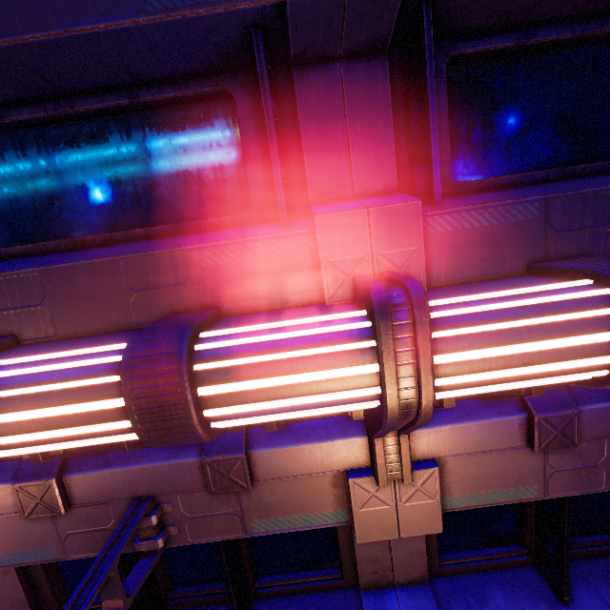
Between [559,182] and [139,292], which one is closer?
[139,292]

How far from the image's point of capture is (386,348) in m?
1.85

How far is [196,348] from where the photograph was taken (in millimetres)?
1987

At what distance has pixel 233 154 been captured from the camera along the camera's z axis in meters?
3.15

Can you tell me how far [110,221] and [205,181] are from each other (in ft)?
3.67

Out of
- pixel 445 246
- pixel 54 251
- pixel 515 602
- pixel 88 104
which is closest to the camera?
pixel 445 246

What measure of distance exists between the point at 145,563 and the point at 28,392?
2160 millimetres

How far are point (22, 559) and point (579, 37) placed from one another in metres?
7.59

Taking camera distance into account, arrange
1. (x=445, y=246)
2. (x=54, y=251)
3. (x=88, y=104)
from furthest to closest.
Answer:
(x=54, y=251), (x=88, y=104), (x=445, y=246)

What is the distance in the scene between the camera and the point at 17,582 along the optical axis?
12.3ft

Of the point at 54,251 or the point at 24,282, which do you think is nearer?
the point at 24,282

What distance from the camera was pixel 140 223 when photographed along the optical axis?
327 cm

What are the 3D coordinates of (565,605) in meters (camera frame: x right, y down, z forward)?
(3.05, 3.51, 3.56)

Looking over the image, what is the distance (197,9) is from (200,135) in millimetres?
992

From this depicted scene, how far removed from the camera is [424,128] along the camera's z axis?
9.51 feet

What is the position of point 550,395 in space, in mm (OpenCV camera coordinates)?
(2364, 867, 2938)

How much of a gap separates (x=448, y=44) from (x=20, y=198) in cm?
454

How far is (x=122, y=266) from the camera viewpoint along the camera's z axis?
265 centimetres

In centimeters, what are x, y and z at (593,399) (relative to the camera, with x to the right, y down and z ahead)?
(280, 92, 296)

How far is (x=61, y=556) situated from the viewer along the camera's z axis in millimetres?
3195

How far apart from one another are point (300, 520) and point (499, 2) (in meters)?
5.08

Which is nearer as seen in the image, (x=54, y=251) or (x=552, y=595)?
(x=54, y=251)

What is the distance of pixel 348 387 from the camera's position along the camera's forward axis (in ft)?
6.50
